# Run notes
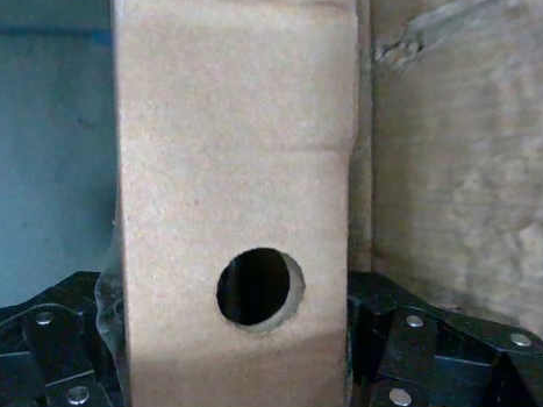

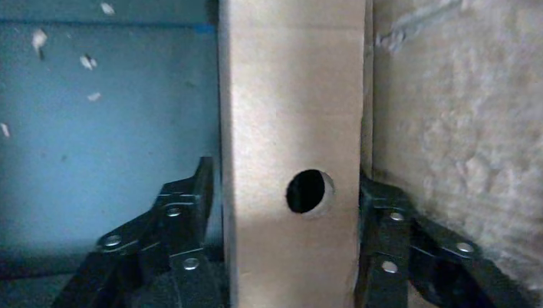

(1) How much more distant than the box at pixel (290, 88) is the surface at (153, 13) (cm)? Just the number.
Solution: 10.6
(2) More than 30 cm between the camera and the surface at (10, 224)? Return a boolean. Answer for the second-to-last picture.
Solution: False
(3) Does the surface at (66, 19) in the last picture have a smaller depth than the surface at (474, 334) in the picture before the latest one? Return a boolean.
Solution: False
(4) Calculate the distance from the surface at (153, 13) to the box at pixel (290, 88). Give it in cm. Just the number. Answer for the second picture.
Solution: 15.4
